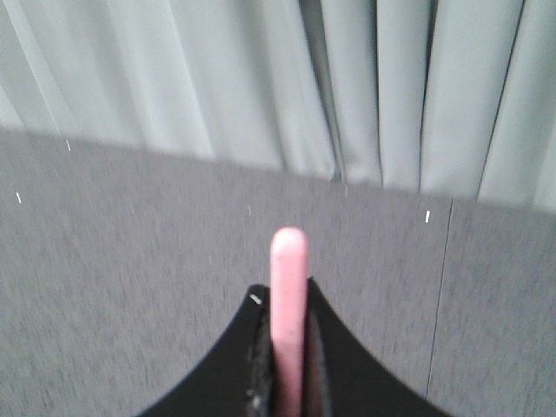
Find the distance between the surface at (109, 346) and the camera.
41.3cm.
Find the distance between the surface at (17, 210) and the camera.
61.1cm.
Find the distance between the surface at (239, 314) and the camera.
9.4cm.
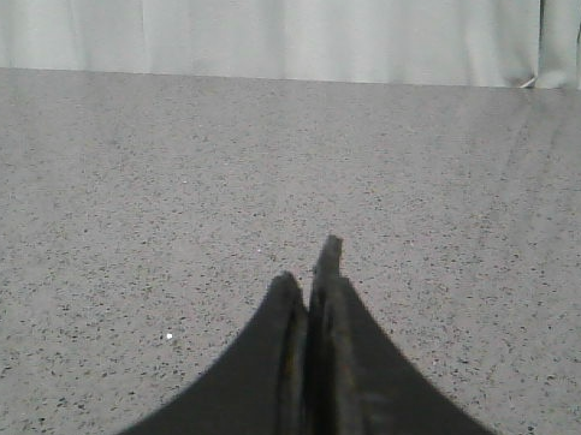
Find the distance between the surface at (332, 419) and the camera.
8.1cm.
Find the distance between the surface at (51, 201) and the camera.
49.5cm.
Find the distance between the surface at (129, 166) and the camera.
55.6cm.
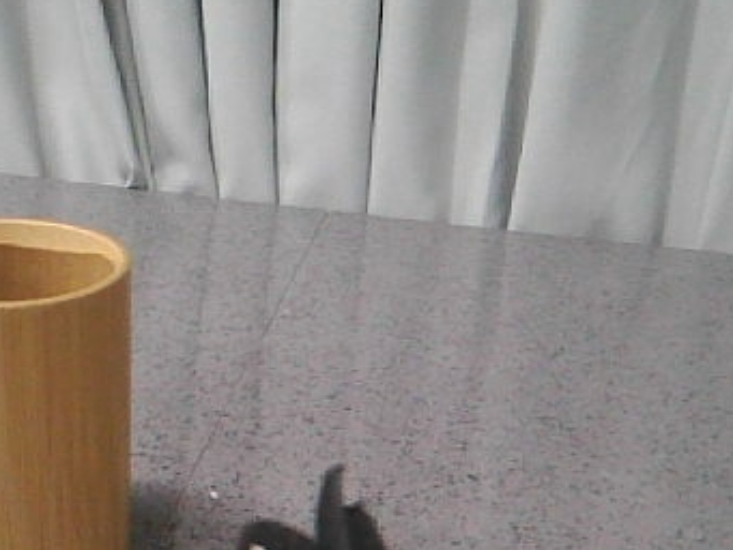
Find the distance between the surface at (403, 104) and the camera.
78.8cm.
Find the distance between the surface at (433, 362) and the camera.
59.2cm.
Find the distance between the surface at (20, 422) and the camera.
31.9cm.
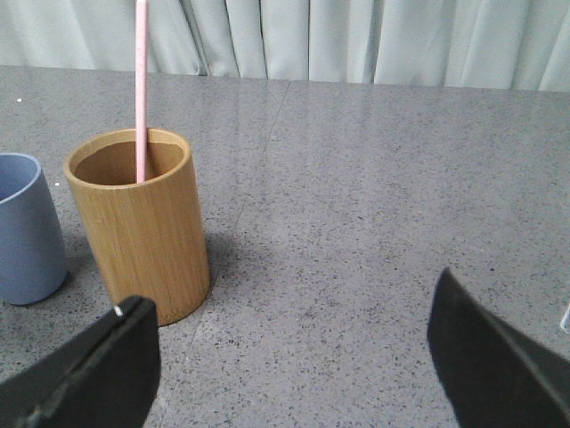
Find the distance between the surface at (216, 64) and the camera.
75.0cm.
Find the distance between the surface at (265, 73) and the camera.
75.0cm.
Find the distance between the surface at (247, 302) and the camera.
35.9cm.
